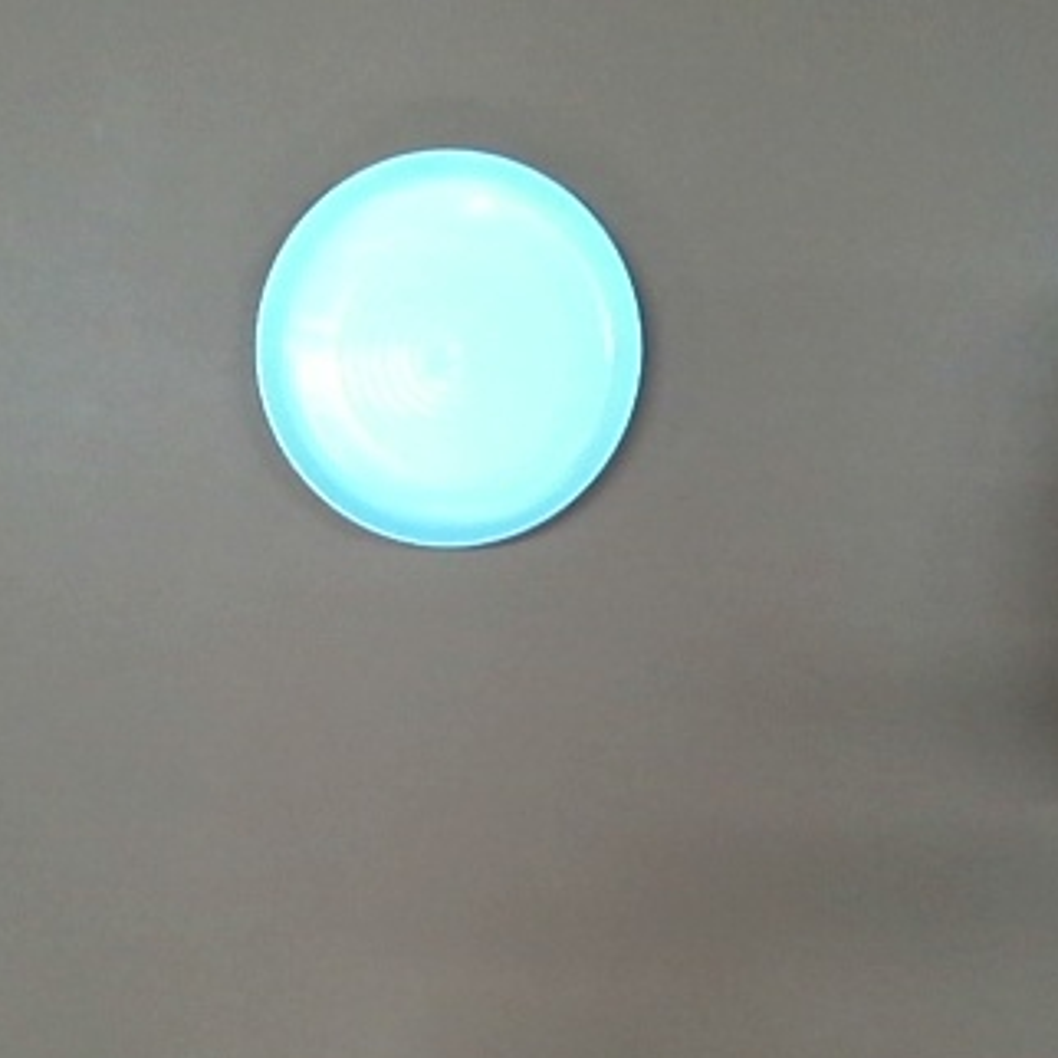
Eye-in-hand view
### Edge to edge, how wide is the light blue plate at pixel <451, 343>? Answer in centimetres. Roughly is fine. Just the number.
19

### Depth reading at the light blue plate at pixel <451, 343>? Answer in centimetres. Roughly is fine. Just the number.
62

